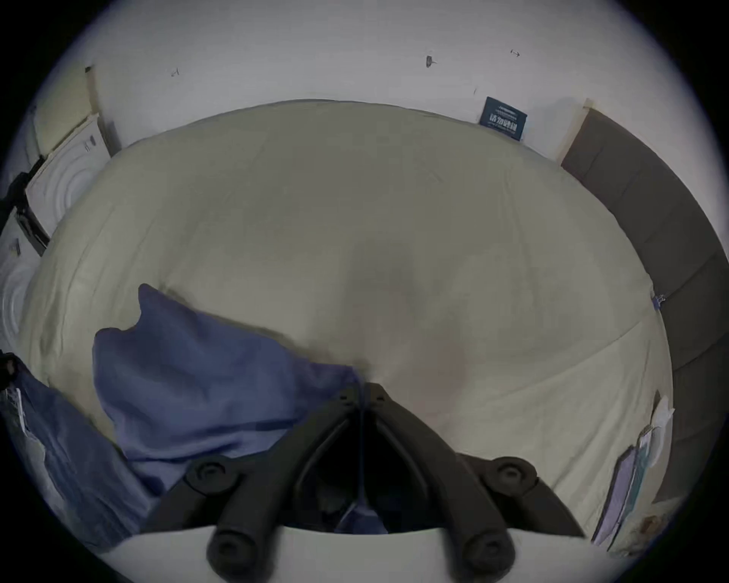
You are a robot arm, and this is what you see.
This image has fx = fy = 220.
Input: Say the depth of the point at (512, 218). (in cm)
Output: 21.2
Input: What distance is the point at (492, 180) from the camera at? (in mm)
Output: 259
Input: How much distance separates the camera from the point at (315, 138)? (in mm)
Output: 281
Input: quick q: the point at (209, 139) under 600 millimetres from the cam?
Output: Yes.
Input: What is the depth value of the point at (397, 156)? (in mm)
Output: 259
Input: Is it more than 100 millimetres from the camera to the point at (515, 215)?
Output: Yes.
